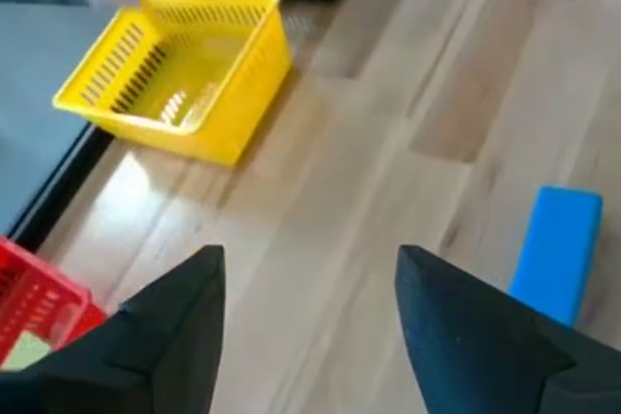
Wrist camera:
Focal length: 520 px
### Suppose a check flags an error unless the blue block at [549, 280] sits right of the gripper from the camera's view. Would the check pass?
Yes

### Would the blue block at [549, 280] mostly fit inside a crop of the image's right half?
Yes

